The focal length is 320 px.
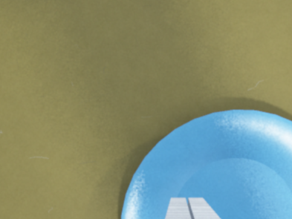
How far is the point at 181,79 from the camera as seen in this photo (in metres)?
0.228

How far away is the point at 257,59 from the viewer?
225mm

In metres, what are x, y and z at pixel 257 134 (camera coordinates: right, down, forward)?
(0.078, 0.018, 0.217)

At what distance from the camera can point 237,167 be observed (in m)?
0.227

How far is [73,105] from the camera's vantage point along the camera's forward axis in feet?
0.757

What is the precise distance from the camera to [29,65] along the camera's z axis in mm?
230

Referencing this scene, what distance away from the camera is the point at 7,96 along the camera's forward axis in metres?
0.232

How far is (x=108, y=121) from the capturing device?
0.758ft

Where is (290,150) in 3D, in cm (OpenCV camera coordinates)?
(10.2, 2.9, 21.7)

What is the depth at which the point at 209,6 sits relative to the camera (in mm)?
223

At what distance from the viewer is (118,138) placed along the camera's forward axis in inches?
9.12

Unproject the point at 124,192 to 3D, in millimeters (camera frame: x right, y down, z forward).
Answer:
(-16, 61, 234)
